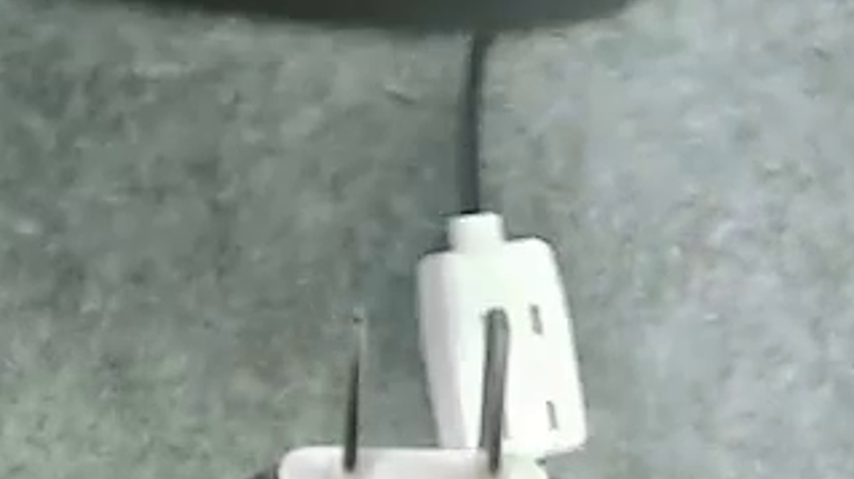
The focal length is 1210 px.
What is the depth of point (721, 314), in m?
0.318
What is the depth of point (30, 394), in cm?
25.5
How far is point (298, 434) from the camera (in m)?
0.276
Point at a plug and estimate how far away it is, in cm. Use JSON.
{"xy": [488, 271], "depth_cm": 28.6}
